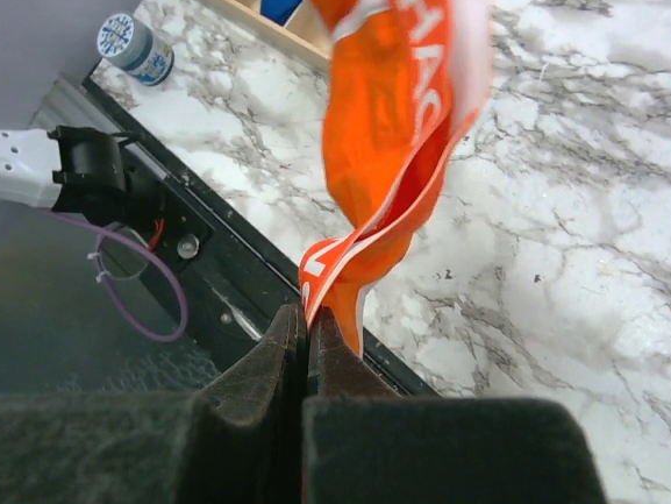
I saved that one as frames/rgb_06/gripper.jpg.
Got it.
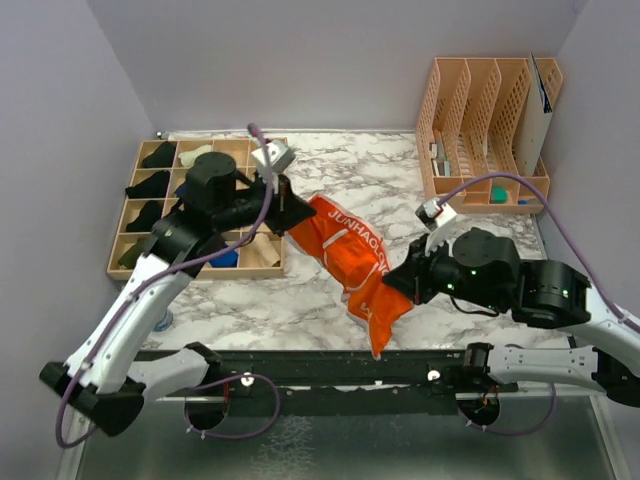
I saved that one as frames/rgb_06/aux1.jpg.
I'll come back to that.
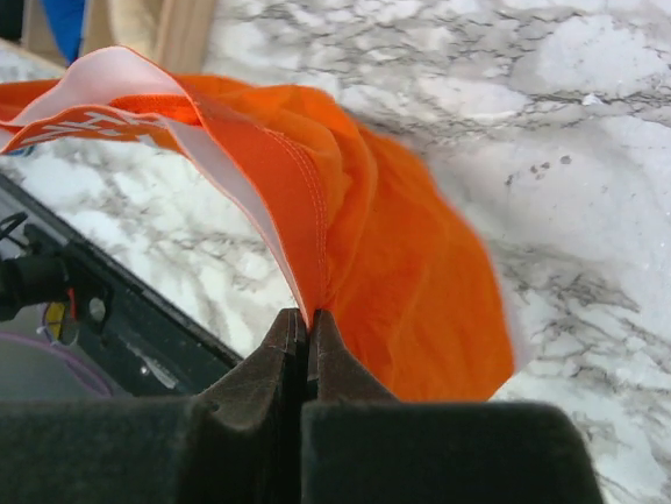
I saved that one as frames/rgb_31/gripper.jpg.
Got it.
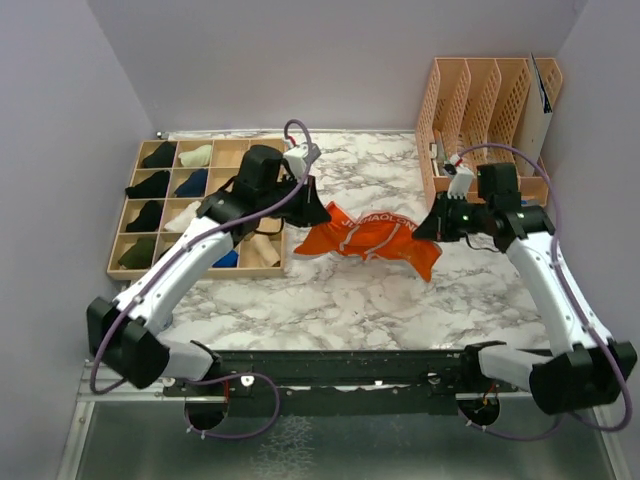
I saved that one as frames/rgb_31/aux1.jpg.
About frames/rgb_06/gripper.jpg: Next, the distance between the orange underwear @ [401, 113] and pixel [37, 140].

39.8 cm

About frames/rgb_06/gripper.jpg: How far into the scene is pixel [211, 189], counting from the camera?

55.6 cm

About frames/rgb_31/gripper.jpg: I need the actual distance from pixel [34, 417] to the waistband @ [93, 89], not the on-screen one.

16.0 cm

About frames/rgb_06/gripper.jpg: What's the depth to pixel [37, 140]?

42.2 cm

